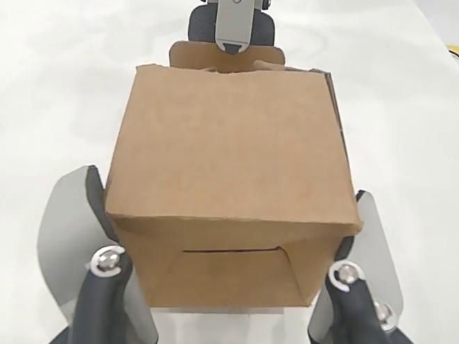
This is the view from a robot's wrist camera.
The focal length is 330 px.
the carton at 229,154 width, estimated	8.1 centimetres
